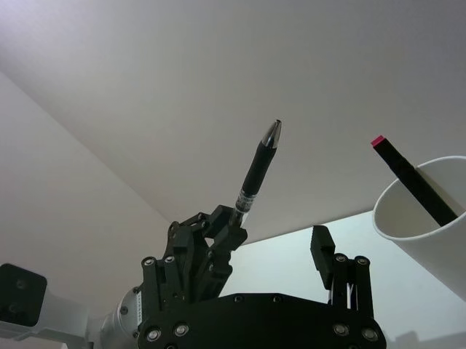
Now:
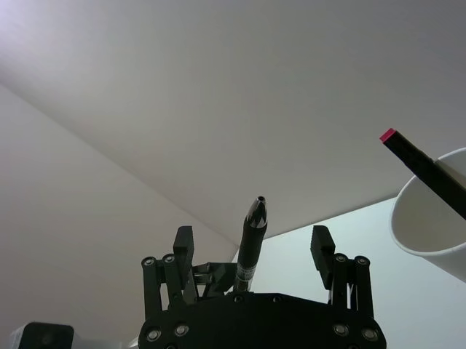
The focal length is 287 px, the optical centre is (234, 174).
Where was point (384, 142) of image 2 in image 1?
[374, 146]
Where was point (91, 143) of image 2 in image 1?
[74, 131]
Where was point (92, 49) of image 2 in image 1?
[99, 35]
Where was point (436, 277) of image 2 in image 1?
[403, 278]
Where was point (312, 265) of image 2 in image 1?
[285, 270]
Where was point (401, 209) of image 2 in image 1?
[383, 207]
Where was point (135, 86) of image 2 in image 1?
[135, 77]
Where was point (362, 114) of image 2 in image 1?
[350, 129]
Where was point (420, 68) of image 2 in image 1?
[405, 93]
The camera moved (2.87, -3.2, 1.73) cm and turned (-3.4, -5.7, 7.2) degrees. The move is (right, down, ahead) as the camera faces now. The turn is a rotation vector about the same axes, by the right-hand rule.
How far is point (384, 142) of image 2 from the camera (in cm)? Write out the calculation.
Match in image 1: (374, 146)
Lens distortion: small
Corrected for the turn = (374, 146) rotated by (3.4, 5.7, -7.2) degrees = (407, 106)
Shift in y = 106 - 142 = -36 px
Pixels from centre = 106 - 174 = -68 px
Depth = (focal length × move down - pixels from centre × move ahead) / shift = (287 × (-3.2) - (-68) × 1.73) / (-36) = (-918.4 - (-117.64)) / (-36) = -800.76 / (-36) = 22.2 cm
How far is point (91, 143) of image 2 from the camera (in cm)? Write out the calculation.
Match in image 1: (74, 131)
Lens distortion: small
Corrected for the turn = (74, 131) rotated by (3.4, 5.7, -7.2) degrees = (103, 134)
Shift in x = 103 - 91 = 12 px
Pixels from centre = 103 - 234 = -131 px
Depth = (focal length × move right - pixels from centre × move ahead) / shift = (287 × 2.87 - (-131) × 1.73) / 12 = (823.69 - (-226.63)) / 12 = 1050.32 / 12 = 87.5 cm
